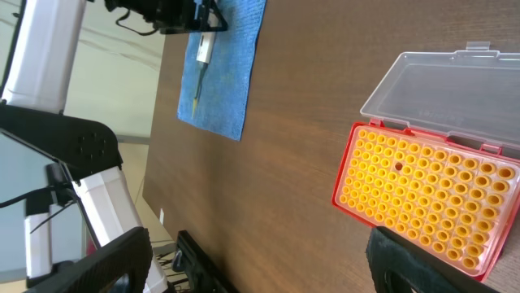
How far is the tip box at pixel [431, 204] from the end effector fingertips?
0.16 m.

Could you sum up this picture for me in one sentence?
A robot's wrist camera looks down on a brown wooden-looking table with an open red case holding a yellow grid of round holes, while a white and black robot arm reaches over a blue cloth on the left.

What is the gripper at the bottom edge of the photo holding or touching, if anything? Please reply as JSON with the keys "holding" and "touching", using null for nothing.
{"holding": null, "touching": null}

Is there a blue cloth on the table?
Yes, near the top left.

